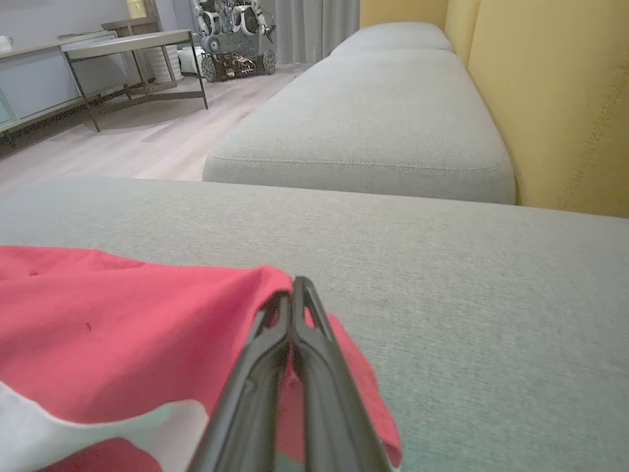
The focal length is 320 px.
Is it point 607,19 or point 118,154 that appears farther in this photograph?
point 118,154

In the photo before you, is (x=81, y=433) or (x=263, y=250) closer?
(x=81, y=433)

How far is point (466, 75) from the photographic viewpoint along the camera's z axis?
99.7 centimetres

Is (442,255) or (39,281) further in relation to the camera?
(442,255)

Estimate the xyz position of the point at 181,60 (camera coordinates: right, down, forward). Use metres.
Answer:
(-1.358, -1.790, 3.302)

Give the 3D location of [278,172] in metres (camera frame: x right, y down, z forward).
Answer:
(-0.065, -0.112, 0.581)

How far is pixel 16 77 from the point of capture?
176.5 cm

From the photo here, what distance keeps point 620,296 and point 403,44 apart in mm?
1597

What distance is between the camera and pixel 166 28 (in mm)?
3308

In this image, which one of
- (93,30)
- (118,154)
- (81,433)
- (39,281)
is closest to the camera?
(81,433)

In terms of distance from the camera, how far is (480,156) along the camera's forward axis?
0.540 m

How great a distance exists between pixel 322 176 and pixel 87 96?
2.471 metres

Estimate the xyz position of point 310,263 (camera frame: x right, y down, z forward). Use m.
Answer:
(-0.003, 0.022, 0.264)

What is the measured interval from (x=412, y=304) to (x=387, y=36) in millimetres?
2002

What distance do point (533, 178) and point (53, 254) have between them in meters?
0.615

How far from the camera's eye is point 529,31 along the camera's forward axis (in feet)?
2.082

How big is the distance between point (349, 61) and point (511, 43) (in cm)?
53.8

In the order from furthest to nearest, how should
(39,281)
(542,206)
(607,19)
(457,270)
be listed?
1. (542,206)
2. (607,19)
3. (457,270)
4. (39,281)

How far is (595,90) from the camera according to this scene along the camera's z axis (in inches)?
16.03

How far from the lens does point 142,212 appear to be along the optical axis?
14.21 inches

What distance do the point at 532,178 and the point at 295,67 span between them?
3.388m

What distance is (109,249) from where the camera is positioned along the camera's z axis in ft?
0.972

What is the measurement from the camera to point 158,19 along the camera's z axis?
282.9cm
